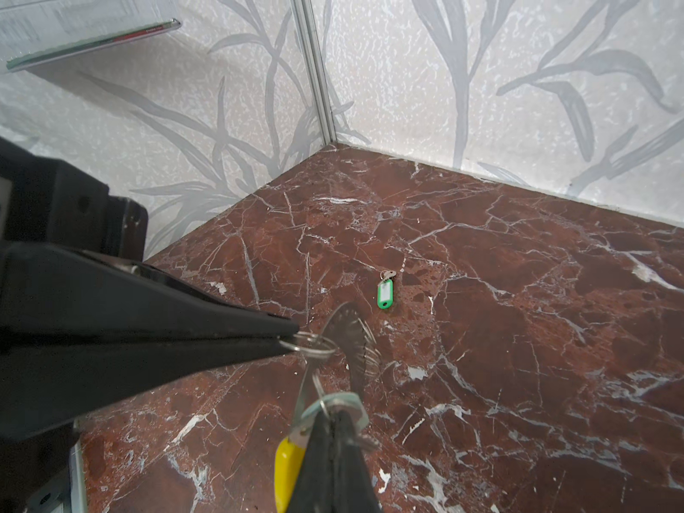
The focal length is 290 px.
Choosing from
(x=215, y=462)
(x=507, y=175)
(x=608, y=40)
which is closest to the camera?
(x=215, y=462)

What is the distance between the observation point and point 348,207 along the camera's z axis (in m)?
0.576

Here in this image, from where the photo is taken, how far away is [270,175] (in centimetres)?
78.9

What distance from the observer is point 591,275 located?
0.371 metres

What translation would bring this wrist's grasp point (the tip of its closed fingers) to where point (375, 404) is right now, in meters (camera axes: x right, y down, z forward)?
(0.041, 0.097, 0.217)

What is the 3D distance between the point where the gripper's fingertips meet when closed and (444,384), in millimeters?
257

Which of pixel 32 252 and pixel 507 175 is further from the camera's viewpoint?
pixel 507 175

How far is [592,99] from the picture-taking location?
0.422 m

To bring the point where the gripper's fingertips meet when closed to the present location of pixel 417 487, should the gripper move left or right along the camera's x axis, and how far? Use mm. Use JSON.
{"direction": "right", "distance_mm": 71}

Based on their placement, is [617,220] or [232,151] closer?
[617,220]

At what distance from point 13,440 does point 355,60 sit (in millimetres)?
761

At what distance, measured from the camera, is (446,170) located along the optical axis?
23.33 inches

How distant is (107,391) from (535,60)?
591mm

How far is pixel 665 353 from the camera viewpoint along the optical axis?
29.7cm

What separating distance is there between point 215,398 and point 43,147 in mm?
519

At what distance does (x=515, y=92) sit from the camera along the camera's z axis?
18.96 inches

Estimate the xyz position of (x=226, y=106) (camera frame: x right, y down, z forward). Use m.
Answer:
(-0.267, -0.322, 0.655)

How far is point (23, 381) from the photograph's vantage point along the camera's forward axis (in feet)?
0.222

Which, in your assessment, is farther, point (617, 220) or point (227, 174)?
point (227, 174)

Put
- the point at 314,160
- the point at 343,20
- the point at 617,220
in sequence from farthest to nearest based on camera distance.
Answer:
the point at 314,160 → the point at 343,20 → the point at 617,220

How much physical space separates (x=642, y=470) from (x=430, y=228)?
33.1 centimetres

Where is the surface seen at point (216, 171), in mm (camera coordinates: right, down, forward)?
(-307, -193, 691)

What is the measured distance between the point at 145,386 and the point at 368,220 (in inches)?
18.66

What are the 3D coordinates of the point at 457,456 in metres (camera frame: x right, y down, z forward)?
(0.105, 0.171, 0.267)

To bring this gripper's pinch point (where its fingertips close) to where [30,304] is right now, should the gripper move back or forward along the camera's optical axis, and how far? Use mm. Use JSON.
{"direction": "back", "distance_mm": 25}

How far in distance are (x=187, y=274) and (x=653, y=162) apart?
29.09 inches

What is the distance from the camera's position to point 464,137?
58.1 centimetres
